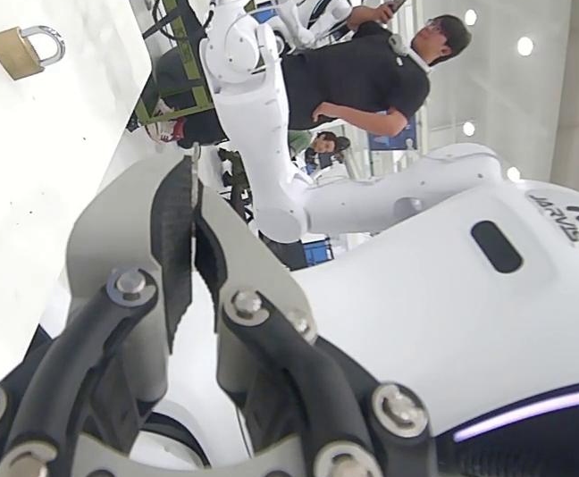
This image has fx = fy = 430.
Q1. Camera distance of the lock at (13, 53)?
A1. 32.5 centimetres

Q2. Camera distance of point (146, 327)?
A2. 8.6 centimetres

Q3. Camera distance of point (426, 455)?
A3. 7.6 centimetres

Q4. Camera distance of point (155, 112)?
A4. 211.1 centimetres

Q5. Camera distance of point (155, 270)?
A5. 9.4 centimetres

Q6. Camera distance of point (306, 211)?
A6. 75.3 centimetres

